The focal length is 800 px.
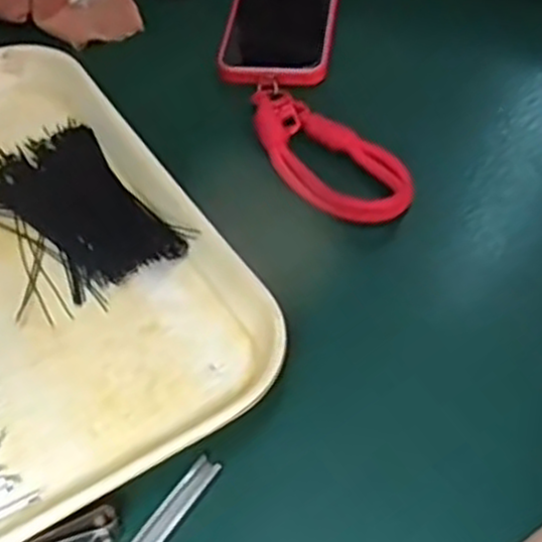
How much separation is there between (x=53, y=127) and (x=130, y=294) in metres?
0.136

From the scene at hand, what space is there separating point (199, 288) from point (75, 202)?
0.094 meters

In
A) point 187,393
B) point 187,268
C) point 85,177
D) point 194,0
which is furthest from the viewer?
point 194,0

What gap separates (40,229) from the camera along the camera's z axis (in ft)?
1.388

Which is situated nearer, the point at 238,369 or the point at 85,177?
the point at 238,369

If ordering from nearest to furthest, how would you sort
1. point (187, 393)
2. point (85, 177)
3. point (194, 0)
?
point (187, 393), point (85, 177), point (194, 0)

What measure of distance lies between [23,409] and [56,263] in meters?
0.086

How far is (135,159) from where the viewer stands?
1.444ft

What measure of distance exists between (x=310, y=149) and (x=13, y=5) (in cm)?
22.6

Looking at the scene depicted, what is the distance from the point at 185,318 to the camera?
380 mm

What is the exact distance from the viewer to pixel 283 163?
44.1 cm

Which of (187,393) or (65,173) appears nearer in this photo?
(187,393)

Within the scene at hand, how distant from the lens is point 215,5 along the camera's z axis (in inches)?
22.48

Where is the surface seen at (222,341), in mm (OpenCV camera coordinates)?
(-23, 33, 369)

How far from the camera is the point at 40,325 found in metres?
0.382

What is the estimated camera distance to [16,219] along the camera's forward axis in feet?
1.404

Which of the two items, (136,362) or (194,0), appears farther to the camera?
(194,0)

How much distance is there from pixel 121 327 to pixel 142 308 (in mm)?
14

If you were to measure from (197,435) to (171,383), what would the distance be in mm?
31

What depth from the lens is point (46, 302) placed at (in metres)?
0.391

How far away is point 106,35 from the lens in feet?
1.768

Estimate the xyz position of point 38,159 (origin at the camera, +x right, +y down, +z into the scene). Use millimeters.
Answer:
(-131, -62, 454)

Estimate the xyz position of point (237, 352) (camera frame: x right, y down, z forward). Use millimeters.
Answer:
(-16, 37, 364)
